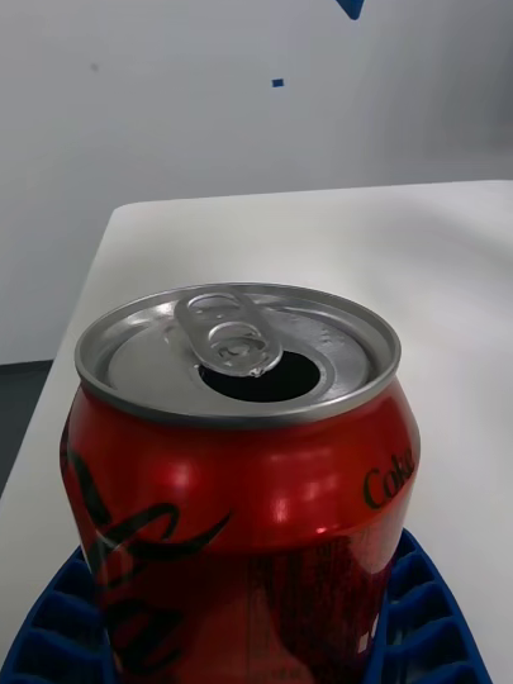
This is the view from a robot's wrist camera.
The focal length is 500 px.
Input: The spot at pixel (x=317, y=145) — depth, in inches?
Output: around 58.8 inches
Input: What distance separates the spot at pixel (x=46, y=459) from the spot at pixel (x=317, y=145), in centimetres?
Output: around 143.2 centimetres
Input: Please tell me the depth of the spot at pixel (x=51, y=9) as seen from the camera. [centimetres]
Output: around 126.1 centimetres
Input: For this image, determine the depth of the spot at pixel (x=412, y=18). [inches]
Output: around 51.8 inches
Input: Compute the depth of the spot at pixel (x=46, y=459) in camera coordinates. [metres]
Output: around 0.245 metres
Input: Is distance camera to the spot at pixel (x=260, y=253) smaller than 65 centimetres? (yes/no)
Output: yes
